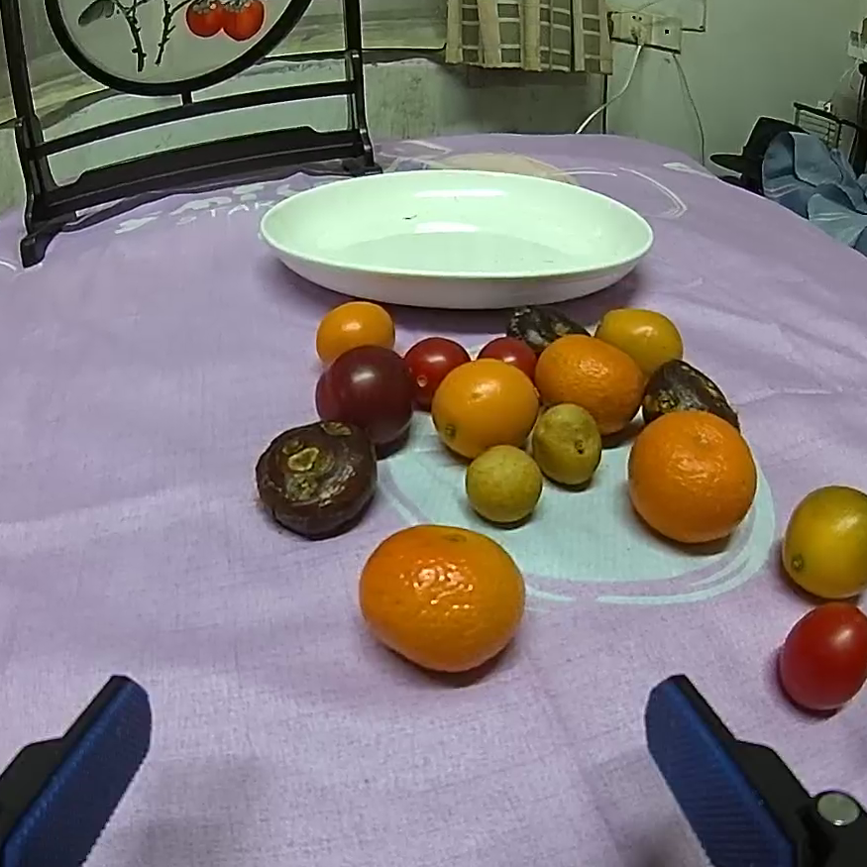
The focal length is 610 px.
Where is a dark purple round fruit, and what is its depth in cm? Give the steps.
Position in the image: (365, 387)
Endpoints: (326, 368), (411, 410)
Size in pixels = sqrt((411 - 326)**2 + (410 - 368)**2) = 95 px
True size ~ 3.5 cm
Distance from the camera = focal length * true size / size in pixels = 610 * 3.5 / 95 = 22.5 cm
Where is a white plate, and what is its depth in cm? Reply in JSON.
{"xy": [453, 240], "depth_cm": 40.4}
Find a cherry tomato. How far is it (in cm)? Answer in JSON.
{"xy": [827, 656], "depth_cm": 12.9}
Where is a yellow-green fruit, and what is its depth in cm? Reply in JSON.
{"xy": [838, 531], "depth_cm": 15.4}
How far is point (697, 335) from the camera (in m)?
0.30
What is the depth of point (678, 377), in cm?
21.6
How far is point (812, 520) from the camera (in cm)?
16.2
